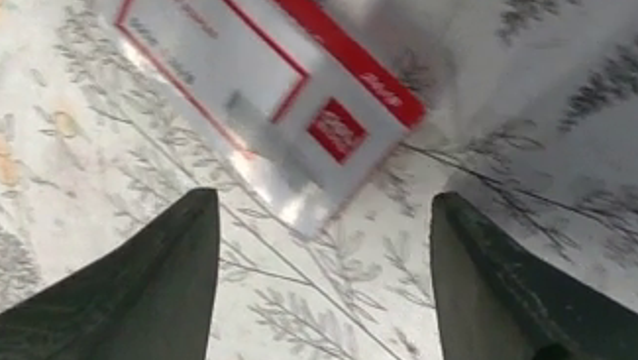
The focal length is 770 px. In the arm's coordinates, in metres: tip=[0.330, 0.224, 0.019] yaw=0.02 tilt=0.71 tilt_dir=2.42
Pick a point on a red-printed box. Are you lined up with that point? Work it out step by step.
Red-printed box: at (277, 85)
Spot straight below the gripper: (329, 204)
Offset right in the image ≈ -0.013 m
Offset up in the image ≈ 0.022 m
Image right, in the arm's axes = (cos(yaw), sin(yaw)) = (cos(0.02), sin(0.02)) = (1.000, 0.020)
Image up, in the arm's axes = (-sin(yaw), cos(yaw)) = (-0.020, 1.000)
Move = offset right × image right + offset up × image up = -0.013 × (1.000, 0.020) + 0.022 × (-0.020, 1.000) = (-0.013, 0.022) m
Goal = tip + move = (0.330, 0.224) + (-0.013, 0.022) = (0.317, 0.246) m
Length of the move = √((-0.013)² + 0.022²) = 0.026 m
Lined up (within 0.02 m)? 0.026 ≥ 0.02, so no
